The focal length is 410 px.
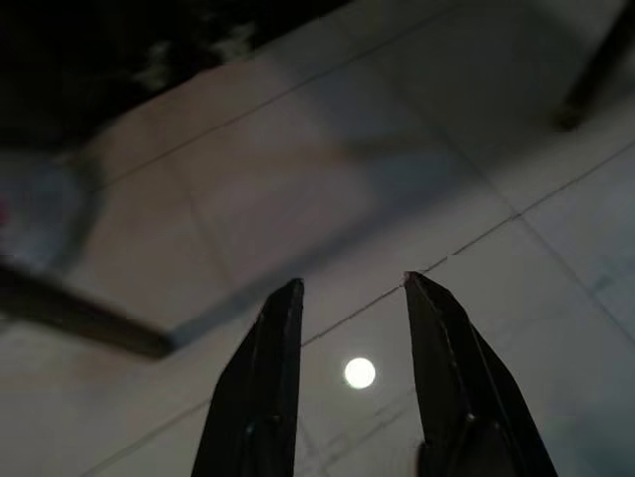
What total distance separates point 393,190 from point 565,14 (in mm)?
639

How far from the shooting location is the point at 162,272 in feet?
2.816

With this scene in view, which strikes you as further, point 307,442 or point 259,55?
point 259,55

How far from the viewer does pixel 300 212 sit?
34.09 inches

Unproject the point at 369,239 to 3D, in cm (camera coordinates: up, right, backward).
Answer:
(-0.3, 10.5, -82.2)

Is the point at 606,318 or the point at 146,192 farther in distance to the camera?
the point at 146,192

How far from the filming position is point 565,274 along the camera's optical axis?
0.729 meters

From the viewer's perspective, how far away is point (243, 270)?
0.837 m

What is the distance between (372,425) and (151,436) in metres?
0.392

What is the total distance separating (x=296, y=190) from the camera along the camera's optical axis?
2.907ft

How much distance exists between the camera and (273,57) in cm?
105.1

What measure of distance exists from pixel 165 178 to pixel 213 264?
0.820 ft

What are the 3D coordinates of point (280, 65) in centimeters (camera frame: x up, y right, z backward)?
(43.6, -9.3, -103.4)

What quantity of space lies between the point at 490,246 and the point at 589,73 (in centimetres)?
39.1

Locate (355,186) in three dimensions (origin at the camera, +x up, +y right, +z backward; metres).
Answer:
(0.110, 0.082, -0.871)

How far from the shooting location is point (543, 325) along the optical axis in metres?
0.685

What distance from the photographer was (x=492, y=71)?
943mm

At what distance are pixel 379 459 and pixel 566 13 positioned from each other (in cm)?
108.2

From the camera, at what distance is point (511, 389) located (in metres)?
0.072

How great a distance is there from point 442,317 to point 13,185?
3.260ft

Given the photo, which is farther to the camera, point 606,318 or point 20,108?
point 20,108
